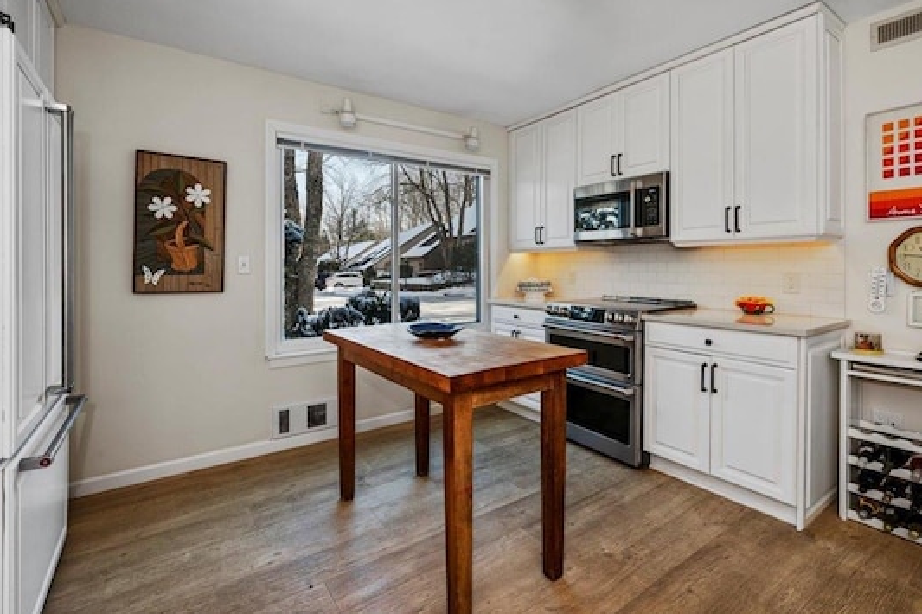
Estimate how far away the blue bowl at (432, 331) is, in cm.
225.2
